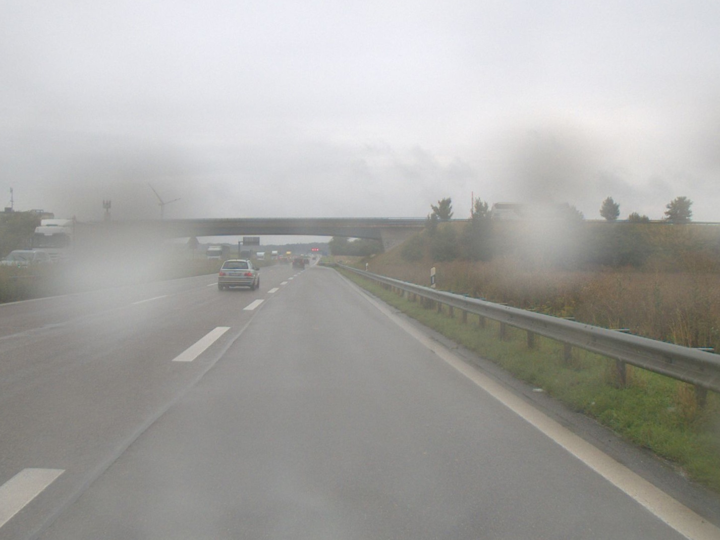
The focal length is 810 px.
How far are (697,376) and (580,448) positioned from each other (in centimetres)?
130

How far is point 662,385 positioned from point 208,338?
8.61 metres

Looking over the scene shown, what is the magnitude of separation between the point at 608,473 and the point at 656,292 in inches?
435

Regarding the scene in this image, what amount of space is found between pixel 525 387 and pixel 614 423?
221 centimetres

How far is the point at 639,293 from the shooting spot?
17.7 metres

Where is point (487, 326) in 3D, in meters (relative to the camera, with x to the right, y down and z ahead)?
(2.73, 1.15, 17.63)

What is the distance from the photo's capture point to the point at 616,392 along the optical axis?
29.6 feet

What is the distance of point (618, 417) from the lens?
26.1 feet

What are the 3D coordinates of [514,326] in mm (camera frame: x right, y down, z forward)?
(2977, 1045, 15887)

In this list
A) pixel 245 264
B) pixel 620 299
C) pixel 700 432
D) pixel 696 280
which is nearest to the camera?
pixel 700 432

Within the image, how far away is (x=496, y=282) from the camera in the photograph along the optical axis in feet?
101

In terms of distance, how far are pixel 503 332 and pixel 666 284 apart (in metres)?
3.77

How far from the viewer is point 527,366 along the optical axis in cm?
1135

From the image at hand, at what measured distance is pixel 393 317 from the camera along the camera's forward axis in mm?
23538

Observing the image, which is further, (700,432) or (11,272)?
(11,272)

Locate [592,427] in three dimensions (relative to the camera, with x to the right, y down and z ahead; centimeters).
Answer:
(224, 145, 802)

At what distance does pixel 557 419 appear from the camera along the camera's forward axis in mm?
8119

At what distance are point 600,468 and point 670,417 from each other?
172 centimetres

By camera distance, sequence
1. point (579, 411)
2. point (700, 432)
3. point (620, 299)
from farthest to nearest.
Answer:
point (620, 299) → point (579, 411) → point (700, 432)

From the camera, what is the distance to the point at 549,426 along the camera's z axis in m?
7.80

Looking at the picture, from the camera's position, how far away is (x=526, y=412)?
27.9 ft

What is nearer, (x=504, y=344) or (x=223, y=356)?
(x=223, y=356)

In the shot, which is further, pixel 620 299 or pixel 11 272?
pixel 11 272
